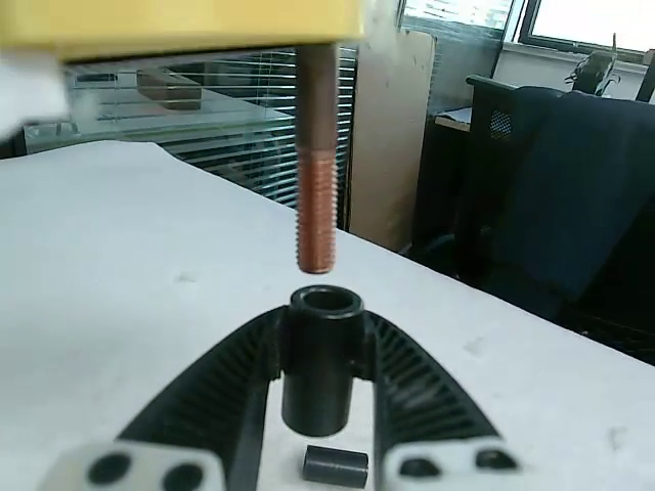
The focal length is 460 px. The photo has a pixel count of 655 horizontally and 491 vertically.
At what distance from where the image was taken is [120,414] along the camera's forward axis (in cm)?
26.8

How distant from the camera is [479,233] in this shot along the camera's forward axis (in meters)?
0.60

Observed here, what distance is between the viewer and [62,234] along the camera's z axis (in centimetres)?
44.1

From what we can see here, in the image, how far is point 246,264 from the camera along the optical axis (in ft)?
1.48

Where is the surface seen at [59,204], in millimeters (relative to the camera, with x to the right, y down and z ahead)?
(-301, -45, 497)

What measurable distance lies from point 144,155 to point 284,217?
27.0 cm

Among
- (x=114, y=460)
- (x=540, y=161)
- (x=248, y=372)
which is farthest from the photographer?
(x=540, y=161)

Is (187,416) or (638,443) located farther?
(638,443)

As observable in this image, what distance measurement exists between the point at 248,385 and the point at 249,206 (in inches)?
20.04

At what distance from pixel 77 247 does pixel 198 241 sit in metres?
0.11

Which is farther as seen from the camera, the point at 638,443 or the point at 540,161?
the point at 540,161

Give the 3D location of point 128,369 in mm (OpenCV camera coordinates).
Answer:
(-137, 80, 300)

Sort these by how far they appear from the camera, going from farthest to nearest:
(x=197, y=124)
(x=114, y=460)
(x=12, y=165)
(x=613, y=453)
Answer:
(x=197, y=124)
(x=12, y=165)
(x=613, y=453)
(x=114, y=460)

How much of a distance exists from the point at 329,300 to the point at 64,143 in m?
0.79

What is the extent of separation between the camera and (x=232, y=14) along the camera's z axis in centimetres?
6.8

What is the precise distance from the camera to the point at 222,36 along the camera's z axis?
0.224 ft

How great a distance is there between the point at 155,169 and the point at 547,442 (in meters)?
0.57

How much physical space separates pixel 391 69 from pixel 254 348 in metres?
1.22

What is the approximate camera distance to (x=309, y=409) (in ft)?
0.41

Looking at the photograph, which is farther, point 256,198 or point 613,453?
point 256,198

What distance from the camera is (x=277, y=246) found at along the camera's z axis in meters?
0.50

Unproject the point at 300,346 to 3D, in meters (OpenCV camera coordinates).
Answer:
(-0.010, 0.026, 0.119)

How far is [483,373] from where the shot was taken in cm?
36.1
